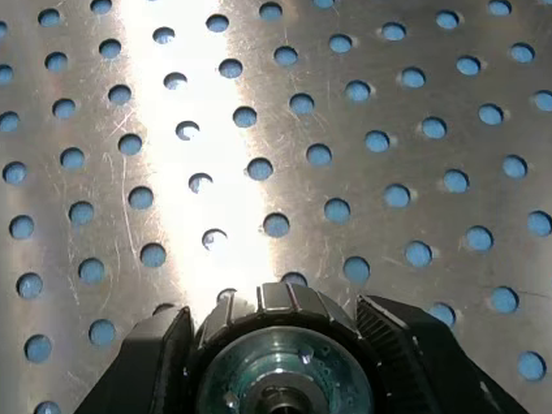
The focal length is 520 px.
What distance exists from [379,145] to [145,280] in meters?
0.068

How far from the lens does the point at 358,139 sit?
5.33 inches

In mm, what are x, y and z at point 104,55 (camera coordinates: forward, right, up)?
(144, -48, 43)

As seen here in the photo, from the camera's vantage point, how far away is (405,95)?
0.141 meters

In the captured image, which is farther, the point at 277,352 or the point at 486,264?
the point at 486,264

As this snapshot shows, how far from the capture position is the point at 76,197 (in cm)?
12.7

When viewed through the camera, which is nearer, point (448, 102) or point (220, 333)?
point (220, 333)

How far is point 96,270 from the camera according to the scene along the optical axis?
0.120 meters

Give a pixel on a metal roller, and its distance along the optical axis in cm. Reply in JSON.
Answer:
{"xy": [285, 409], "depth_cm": 8.8}

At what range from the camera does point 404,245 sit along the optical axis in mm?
125

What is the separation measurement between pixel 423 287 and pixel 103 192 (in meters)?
0.081

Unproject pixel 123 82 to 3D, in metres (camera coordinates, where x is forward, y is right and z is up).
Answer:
(0.139, -0.042, 0.034)

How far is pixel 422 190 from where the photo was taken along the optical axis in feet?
0.426

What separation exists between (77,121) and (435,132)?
9.4 cm

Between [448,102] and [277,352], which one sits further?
[448,102]

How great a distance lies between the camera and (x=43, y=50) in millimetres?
143

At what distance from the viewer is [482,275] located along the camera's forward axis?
12.2cm

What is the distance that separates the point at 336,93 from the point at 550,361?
0.082 metres
